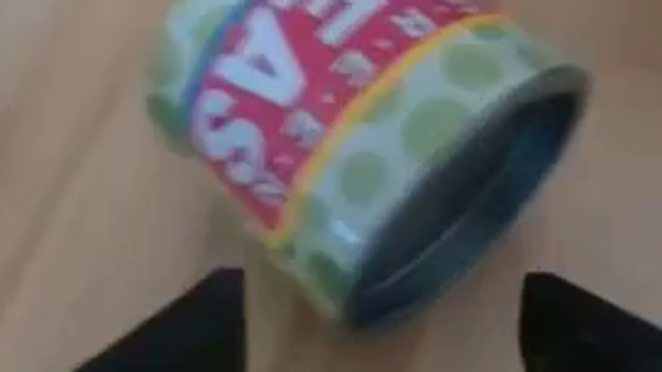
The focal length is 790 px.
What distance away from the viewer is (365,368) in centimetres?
16.5

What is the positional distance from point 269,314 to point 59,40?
3.85 inches

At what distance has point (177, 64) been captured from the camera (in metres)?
0.139

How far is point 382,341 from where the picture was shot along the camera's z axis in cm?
16.7

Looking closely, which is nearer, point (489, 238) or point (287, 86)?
point (287, 86)

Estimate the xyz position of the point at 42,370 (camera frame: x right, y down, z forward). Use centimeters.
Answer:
(-6.2, 4.0, 17.0)

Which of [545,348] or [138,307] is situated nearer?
[545,348]

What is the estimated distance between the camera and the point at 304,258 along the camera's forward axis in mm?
128

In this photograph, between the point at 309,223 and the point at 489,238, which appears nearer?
the point at 309,223

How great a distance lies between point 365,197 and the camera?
0.120m

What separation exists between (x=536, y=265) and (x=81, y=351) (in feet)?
0.329

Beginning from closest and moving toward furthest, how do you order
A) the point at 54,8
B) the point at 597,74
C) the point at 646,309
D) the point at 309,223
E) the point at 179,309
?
the point at 179,309 < the point at 309,223 < the point at 646,309 < the point at 597,74 < the point at 54,8

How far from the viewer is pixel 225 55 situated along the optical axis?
0.436 ft

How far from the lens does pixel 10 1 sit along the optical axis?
0.720ft

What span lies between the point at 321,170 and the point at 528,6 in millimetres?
106

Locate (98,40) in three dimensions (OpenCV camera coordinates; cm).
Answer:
(-6.2, -3.9, 21.0)

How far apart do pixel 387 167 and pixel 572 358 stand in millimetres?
41

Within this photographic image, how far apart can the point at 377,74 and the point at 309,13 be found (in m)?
0.017

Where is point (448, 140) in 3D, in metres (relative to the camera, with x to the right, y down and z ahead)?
(0.017, -0.007, 0.118)

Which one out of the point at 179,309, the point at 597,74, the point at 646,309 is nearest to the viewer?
the point at 179,309

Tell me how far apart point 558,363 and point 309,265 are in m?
0.046

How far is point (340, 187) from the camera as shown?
122 millimetres

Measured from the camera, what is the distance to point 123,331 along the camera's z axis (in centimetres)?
17.3
